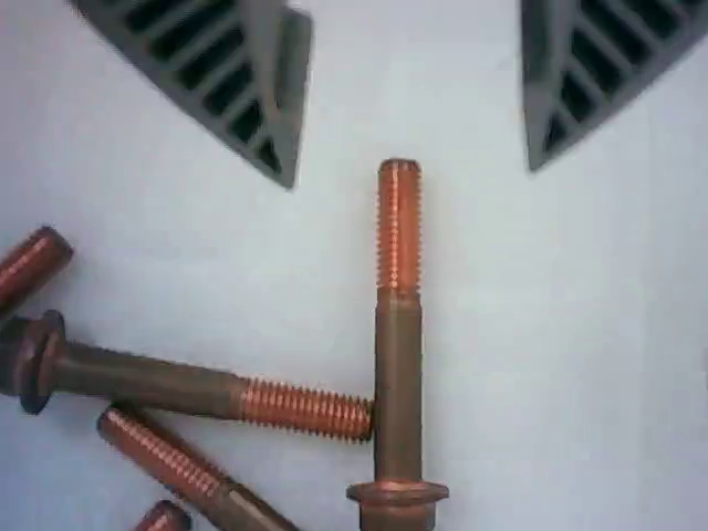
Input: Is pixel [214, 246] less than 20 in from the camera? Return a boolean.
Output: true
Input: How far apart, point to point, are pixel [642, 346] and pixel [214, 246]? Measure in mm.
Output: 202 mm
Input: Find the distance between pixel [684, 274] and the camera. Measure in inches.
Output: 8.9 in
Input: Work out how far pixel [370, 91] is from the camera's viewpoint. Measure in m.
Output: 0.236 m
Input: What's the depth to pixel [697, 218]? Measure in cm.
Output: 22.5 cm
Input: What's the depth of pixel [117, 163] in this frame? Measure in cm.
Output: 23.8 cm
